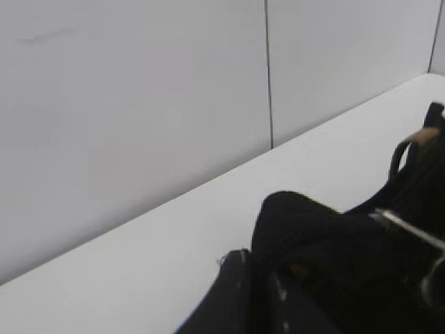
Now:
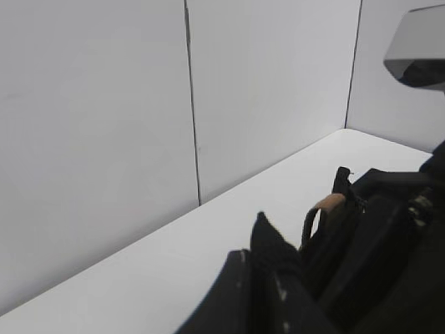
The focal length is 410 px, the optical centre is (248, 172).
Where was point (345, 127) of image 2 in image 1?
[428, 72]
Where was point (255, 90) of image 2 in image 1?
[333, 26]
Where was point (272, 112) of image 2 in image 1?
[350, 51]
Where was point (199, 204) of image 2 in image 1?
[271, 147]
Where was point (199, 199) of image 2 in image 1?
[271, 142]
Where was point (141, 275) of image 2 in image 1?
[213, 214]
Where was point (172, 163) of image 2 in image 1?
[244, 104]
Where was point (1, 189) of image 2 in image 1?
[84, 122]
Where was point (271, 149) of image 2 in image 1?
[347, 93]
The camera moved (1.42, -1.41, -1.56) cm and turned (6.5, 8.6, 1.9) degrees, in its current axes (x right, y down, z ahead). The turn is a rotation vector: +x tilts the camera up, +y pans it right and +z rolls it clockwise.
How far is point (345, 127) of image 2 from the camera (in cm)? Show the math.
Same point in image 1: (428, 72)
Lens distortion: small
Without the rotation = (428, 72) rotated by (-6.5, -8.6, -1.9) degrees = (353, 120)
Parallax in x = 353 - 345 = 8 px, too small to triangulate
Depth by eye ≈ 88.8 cm
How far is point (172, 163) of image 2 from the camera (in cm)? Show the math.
Same point in image 1: (244, 104)
Lens distortion: small
Without the rotation = (244, 104) rotated by (-6.5, -8.6, -1.9) degrees = (181, 152)
Parallax in y = 152 - 163 = -11 px
Pixels from centre = 152 - 172 = -20 px
Depth = (focal length * move down - pixels from centre * move ahead) / parallax = (410 * (-1.41) - (-20) * (-1.56)) / (-11) = (-578.1 - 31.2) / (-11) = -609.3 / (-11) = 55.4 cm
